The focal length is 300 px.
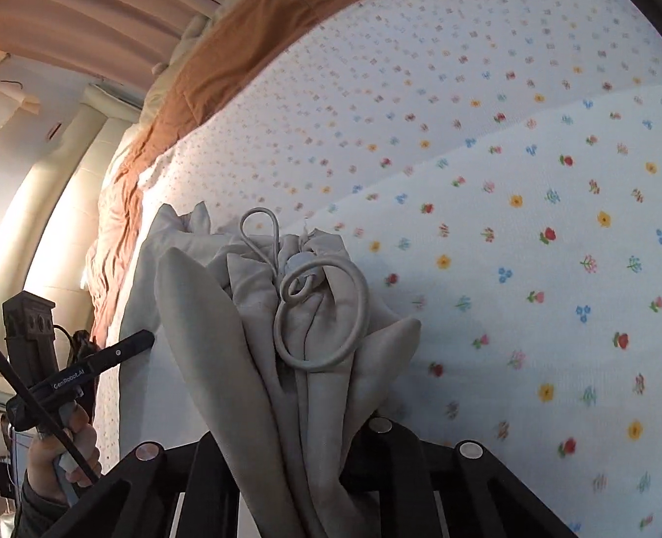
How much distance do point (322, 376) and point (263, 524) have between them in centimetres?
4.5

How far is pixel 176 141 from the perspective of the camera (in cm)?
72.9

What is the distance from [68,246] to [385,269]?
140.9 cm

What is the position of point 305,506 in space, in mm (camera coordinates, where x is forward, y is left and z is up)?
(66, 6, -62)

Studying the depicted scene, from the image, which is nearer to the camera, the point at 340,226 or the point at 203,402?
the point at 203,402

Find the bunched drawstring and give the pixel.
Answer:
(324, 313)

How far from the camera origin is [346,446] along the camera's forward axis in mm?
75

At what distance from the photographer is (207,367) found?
69mm

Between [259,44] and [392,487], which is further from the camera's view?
[259,44]

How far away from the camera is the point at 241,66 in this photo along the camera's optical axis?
1.983ft

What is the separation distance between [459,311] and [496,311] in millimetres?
20

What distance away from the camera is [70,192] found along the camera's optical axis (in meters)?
1.076

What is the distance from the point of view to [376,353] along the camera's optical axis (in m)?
0.084

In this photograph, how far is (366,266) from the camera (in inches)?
7.90

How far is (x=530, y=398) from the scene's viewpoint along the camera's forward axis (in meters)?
0.108

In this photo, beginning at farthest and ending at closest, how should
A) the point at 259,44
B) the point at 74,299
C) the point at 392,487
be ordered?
1. the point at 74,299
2. the point at 259,44
3. the point at 392,487

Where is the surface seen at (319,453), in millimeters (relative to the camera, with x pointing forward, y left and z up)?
(69, 2, -46)

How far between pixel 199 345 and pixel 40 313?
235 mm
